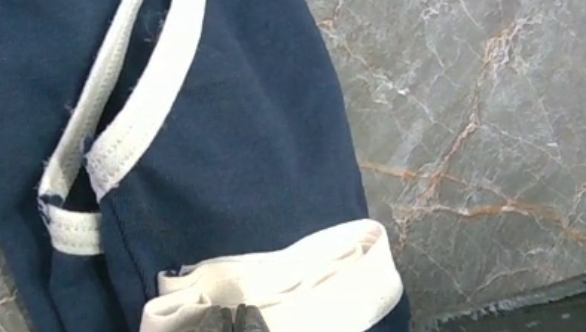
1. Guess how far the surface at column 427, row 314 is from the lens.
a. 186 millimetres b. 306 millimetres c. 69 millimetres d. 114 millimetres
a
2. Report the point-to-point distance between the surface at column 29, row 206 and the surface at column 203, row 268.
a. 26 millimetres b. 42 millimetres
b
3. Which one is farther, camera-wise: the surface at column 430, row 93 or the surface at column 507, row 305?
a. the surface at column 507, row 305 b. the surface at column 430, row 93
b
